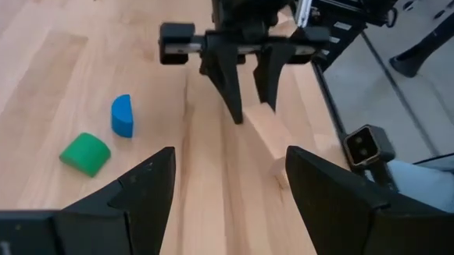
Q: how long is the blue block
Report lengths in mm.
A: 43 millimeters
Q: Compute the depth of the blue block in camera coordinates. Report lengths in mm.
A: 255 millimeters
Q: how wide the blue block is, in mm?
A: 21 millimeters
